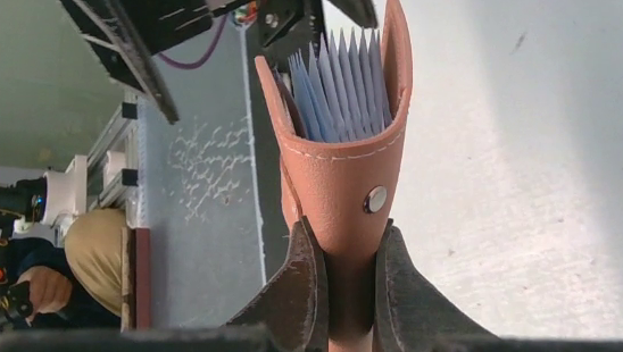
In this image, which is closer: the surface at (81,236) or the surface at (56,295)? surface at (81,236)
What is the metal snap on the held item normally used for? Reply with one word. Fastening
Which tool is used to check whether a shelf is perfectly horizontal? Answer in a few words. A spirit level
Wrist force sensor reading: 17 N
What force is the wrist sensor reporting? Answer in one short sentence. The wrist sensor is reporting 17 N.
From where this photo was taken, how far away is the person at (46,288) (millimeters)? Just the number. 1037
Which is further into the scene, the surface at (212,7) or the surface at (61,177)? surface at (61,177)
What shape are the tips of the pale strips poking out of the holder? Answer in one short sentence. The tips are pointed.
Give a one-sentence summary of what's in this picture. A dark gripper holds a reddish-brown, leather-like holder with pale pointed strips sticking out of it above a scuffed light surface, and part of a person is visible off to the left.
